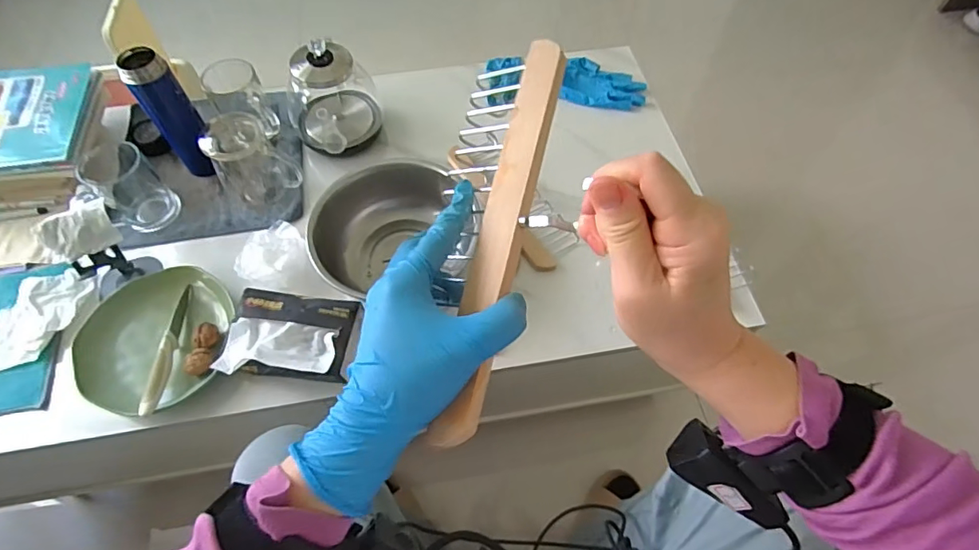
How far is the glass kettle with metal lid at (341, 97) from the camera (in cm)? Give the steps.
Edge pixels: (333, 41), (333, 156)
Actual size ≈ 18.1 cm
Apparent size = 156 - 41 = 115 px
Focal length ≈ 510 px
Depth = focal length · actual size / apparent size = 510 · 18.1 / 115 = 80.3 cm
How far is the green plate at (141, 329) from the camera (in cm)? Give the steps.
Edge pixels: (77, 331), (227, 330)
Actual size ≈ 19.9 cm
Apparent size = √((227 - 77)² + (331 - 330)²) = 150 px
Depth = focal length · actual size / apparent size = 510 · 19.9 / 150 = 67.7 cm
